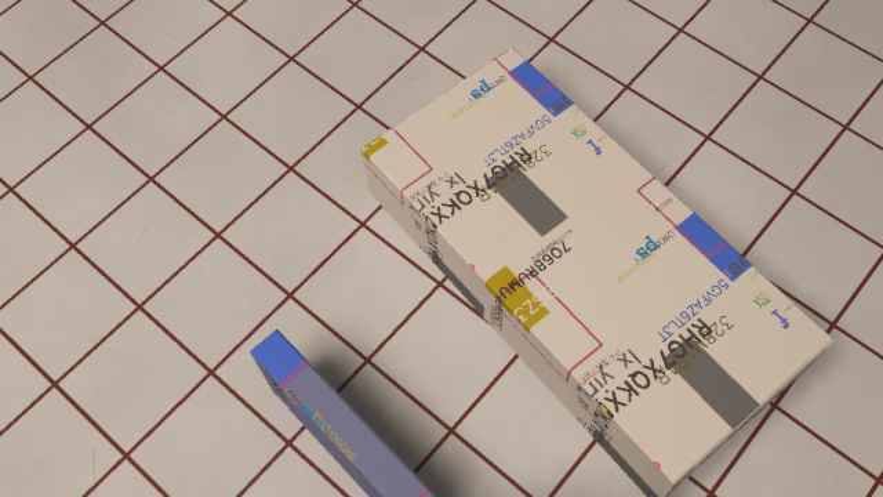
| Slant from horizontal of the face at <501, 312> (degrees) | 90 |
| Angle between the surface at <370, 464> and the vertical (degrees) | 89 |
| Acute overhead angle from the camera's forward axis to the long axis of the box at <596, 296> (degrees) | 36 |
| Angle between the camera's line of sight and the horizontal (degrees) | 62 |
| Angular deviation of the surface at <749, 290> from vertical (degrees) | 90 |
